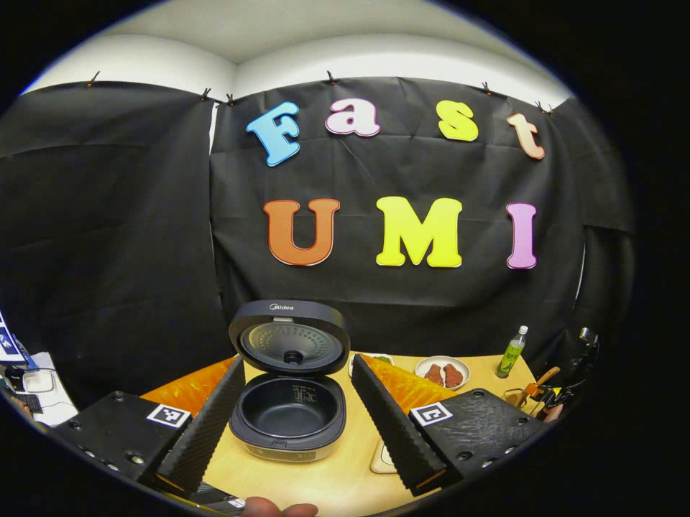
[INFO] range to the dark rice cooker at (289, 420): 37.4 centimeters.
[INFO] range the dark rice cooker at (289, 420) to the point at (183, 290): 71.8 centimeters.
[INFO] the point at (395, 261) depth: 86.4 centimeters.
[INFO] the point at (324, 331) distance from lens: 34.7 centimeters.
[INFO] camera proximity the point at (486, 276) vs the point at (361, 427): The point at (361, 427).
[INFO] the point at (448, 200) z-depth: 80.1 centimeters.
